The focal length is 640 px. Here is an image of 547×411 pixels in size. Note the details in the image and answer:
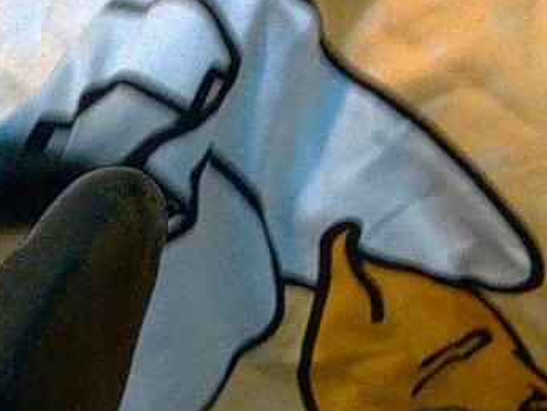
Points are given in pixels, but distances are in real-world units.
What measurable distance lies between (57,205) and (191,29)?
156 millimetres

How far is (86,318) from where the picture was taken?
0.075 meters

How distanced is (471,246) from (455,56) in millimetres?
79

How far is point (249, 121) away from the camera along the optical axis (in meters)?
0.262

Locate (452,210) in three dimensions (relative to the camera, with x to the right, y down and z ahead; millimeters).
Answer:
(74, 2, 262)

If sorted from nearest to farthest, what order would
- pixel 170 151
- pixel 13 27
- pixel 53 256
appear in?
pixel 53 256, pixel 170 151, pixel 13 27

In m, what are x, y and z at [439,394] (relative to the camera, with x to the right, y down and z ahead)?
(0.082, 0.092, 0.315)

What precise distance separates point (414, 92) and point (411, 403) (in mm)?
157

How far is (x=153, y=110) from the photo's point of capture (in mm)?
217

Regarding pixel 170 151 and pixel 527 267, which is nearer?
pixel 170 151

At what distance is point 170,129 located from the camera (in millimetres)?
221

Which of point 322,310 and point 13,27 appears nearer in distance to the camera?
point 322,310

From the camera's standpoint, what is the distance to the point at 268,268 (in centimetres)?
28.0

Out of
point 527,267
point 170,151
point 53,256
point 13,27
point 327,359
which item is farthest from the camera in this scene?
point 13,27

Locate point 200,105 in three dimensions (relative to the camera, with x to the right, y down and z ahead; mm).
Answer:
(-25, -35, 227)

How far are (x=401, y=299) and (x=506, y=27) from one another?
0.123 m

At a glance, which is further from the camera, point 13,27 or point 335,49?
point 13,27

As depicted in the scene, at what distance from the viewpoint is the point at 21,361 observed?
0.064 meters

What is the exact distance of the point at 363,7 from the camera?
26.4 cm

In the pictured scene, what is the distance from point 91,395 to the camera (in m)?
0.076

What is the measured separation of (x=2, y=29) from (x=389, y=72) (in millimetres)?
214

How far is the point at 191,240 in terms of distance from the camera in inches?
10.84

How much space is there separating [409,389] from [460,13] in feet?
0.582
